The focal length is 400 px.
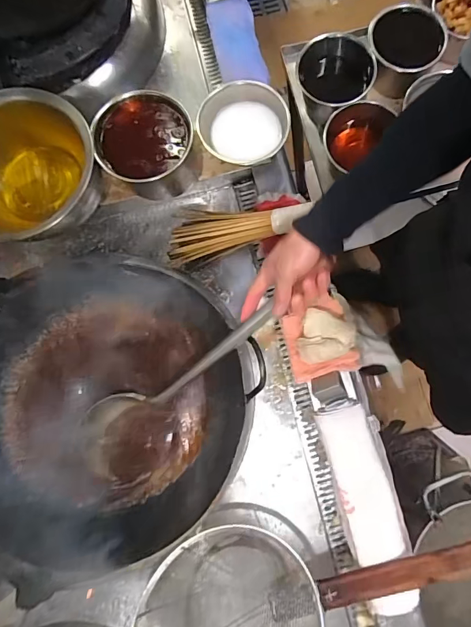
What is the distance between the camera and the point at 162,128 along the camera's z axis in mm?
679

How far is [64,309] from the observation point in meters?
0.727

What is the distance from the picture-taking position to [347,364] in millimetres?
692

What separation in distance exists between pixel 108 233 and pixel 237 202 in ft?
0.894

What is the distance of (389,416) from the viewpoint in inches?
56.16

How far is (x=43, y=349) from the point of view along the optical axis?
2.498ft

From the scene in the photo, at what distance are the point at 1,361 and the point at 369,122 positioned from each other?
2.517 ft

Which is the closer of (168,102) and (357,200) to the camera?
(357,200)

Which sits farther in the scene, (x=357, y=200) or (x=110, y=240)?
(x=110, y=240)

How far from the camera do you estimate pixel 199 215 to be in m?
0.788

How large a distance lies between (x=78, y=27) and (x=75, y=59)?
0.076 m

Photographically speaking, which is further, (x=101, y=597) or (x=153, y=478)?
(x=101, y=597)

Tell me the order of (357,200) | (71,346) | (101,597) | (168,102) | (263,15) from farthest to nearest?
(263,15) → (101,597) → (71,346) → (168,102) → (357,200)

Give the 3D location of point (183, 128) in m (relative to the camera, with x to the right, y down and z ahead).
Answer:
(-0.085, -0.334, 0.680)

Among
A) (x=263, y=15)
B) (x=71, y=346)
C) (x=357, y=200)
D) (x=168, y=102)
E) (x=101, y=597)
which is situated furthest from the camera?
(x=263, y=15)

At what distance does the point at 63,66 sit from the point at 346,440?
87.2 cm

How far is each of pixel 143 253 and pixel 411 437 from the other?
105.3 cm

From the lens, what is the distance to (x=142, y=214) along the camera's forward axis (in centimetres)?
86.4

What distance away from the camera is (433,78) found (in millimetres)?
634

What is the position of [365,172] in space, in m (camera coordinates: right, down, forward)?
(0.178, -0.193, 0.485)

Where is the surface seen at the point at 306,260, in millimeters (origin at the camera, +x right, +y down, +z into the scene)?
(97, -74, 496)

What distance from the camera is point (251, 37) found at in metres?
0.787

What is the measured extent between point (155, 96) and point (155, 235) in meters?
0.273
